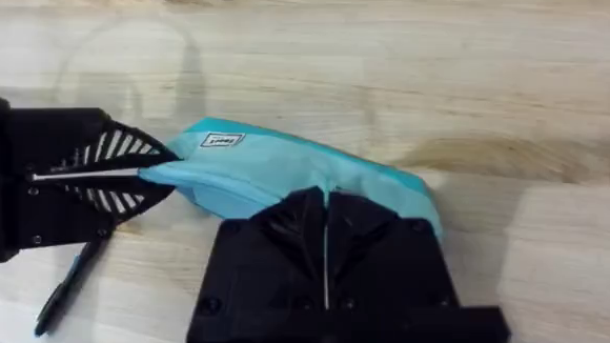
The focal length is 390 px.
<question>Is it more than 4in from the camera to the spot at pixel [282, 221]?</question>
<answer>yes</answer>
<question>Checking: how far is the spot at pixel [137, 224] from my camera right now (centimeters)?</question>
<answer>Depth: 38.2cm.</answer>
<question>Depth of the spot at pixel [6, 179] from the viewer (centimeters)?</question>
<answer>The depth is 23.0cm.</answer>
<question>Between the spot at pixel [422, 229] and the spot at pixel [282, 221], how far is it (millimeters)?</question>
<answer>It comes to 55mm.</answer>
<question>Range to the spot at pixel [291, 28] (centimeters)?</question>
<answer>34.8cm, roughly.</answer>
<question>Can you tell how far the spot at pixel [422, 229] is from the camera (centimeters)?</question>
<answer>Roughly 14.3cm.</answer>
